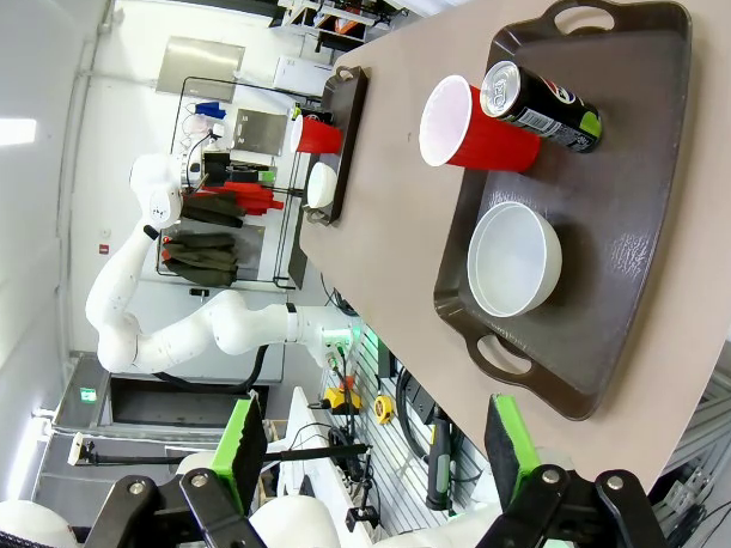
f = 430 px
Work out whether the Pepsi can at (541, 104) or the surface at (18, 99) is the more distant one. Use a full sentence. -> Of the two, the Pepsi can at (541, 104) and the surface at (18, 99), the farther is the surface at (18, 99).
